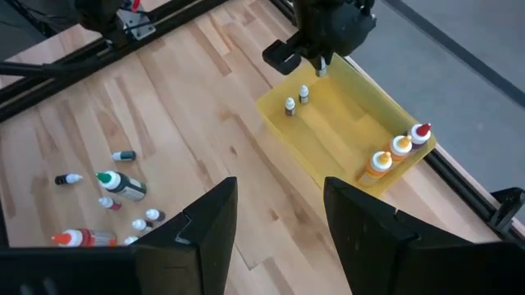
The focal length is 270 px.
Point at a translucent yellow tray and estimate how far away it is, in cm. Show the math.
Location: (343, 126)
Edge pixels: (302, 163), (381, 91)
Apparent size = √((381 - 302)² + (163 - 91)²) = 107 px
True size ≈ 19.6 cm
Distance = focal length × true size / apparent size = 270 × 19.6 / 107 = 49.5 cm
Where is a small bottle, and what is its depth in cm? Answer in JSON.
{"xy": [120, 184], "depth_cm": 43.4}
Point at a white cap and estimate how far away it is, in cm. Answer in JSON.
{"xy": [290, 102], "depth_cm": 50.0}
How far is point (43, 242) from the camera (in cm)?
48.9
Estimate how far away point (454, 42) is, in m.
1.567
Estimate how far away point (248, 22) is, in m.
0.646
